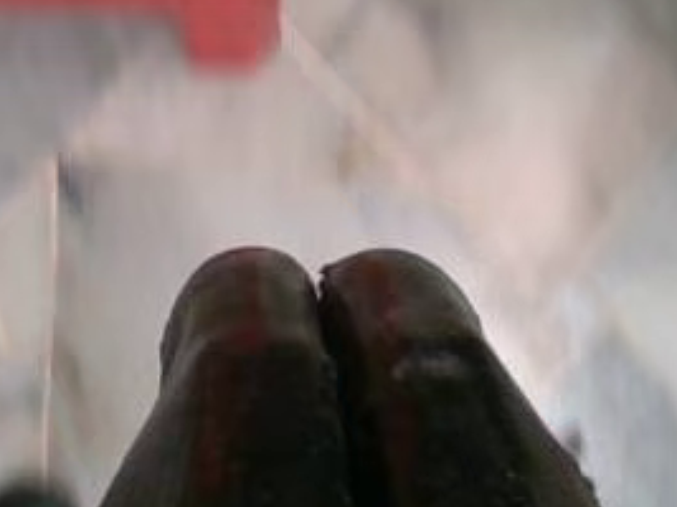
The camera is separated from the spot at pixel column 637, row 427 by 72.5 centimetres.
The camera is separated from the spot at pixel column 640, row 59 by 74.0 centimetres.
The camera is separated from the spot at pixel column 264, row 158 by 68.1 centimetres.
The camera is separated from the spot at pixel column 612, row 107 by 73.3 centimetres.
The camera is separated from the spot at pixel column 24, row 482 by 64.1 centimetres.
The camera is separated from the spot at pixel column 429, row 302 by 8.3 centimetres.
